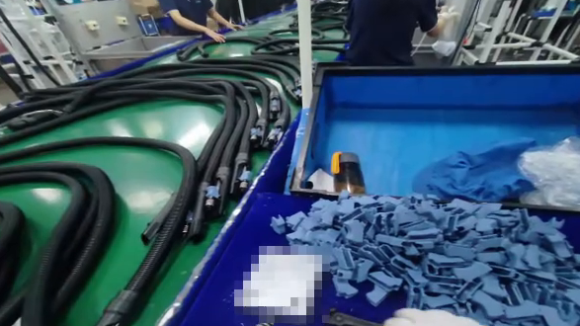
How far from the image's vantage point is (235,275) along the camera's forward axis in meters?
0.418

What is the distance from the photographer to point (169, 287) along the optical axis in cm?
47.4

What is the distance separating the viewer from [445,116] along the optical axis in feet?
2.856

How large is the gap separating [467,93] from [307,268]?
2.385ft

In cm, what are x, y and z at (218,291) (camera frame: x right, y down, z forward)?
(-10.2, 23.5, 39.4)

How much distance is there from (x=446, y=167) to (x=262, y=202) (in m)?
0.448

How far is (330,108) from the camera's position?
0.893 meters

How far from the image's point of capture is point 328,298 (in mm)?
373

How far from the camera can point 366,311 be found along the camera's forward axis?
35.5 cm

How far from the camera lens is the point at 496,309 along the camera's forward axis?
0.320 meters

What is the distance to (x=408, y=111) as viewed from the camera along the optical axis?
87.4 cm

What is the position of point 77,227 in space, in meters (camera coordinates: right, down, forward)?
(-0.440, 0.174, 0.618)

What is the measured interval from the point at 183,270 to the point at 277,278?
235 mm

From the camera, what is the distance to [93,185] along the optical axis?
0.780m

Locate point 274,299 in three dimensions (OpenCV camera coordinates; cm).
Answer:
(-2.1, 22.2, 34.7)

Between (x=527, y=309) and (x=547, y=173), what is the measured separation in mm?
439
